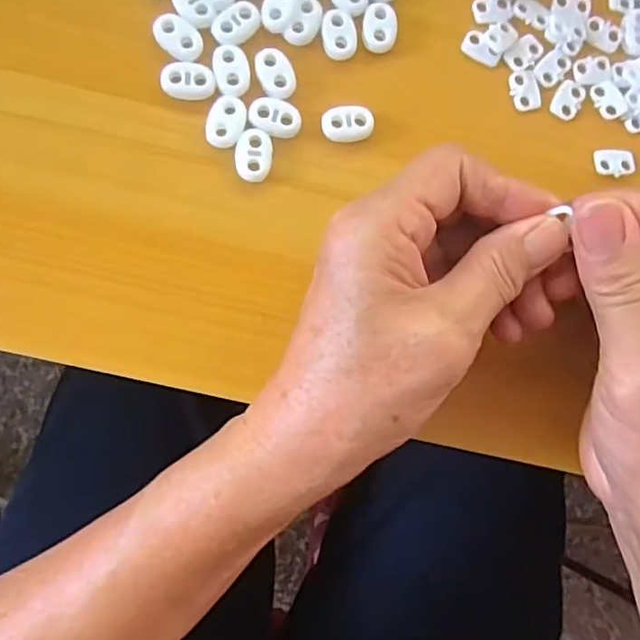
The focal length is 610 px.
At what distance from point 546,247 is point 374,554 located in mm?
257

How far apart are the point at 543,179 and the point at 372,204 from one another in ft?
0.385

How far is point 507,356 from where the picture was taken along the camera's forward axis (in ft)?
0.859

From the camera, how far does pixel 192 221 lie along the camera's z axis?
0.252 m

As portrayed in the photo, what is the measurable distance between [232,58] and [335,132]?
5.4 cm

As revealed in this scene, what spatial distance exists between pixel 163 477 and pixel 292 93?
165 mm

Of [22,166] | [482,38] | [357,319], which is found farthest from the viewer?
[482,38]

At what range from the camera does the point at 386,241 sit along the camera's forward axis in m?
0.193

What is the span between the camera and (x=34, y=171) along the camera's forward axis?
24.7 centimetres

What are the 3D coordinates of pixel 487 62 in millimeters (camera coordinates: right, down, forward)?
(77, -118, 272)

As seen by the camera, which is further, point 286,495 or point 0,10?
point 0,10

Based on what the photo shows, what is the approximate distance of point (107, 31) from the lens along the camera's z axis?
252mm

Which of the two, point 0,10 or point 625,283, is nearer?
point 625,283

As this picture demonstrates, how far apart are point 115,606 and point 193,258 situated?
5.13 inches

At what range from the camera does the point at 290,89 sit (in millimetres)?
257

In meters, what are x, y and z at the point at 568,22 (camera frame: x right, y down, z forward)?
(0.115, -0.138, 0.276)

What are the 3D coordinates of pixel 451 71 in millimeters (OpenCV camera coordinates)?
(60, -113, 271)

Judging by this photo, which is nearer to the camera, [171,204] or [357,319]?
[357,319]

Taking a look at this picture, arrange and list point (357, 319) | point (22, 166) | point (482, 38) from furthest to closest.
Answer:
point (482, 38)
point (22, 166)
point (357, 319)

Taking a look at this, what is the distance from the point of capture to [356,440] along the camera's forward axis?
0.197 m

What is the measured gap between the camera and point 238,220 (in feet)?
0.833

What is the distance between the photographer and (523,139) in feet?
0.897

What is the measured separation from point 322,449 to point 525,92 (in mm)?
189
